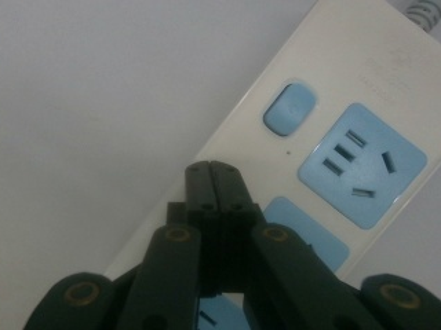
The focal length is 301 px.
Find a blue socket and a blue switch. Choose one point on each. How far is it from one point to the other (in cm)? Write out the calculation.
Blue socket: pixel (361, 165), depth ≈ 10.7 cm
Blue switch: pixel (289, 109), depth ≈ 10.6 cm
Difference in the image plane ≈ 3.3 cm
Depth difference = 10.7 − 10.6 = 0.1 cm
Straight-line distance = √(difference in the image plane² + depth difference²) = √(3.3² + 0.1²) = 3.3 cm
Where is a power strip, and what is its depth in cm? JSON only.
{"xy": [250, 158], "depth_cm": 10.9}
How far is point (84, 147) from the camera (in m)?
0.141
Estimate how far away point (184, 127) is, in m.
0.139
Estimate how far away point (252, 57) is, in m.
0.135
